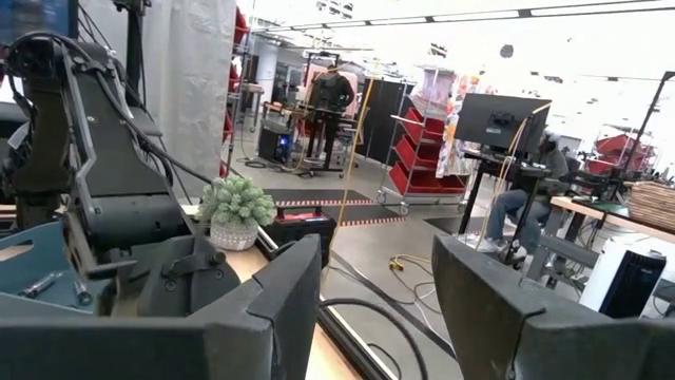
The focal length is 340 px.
Camera-to-surface at (529, 201) range? -> 2.85 m
What's the length of the vector from the surface at (282, 191) to the surface at (521, 97)? -> 2.45 m
What depth does the camera see the surface at (647, 75) at? -> 3.66 m
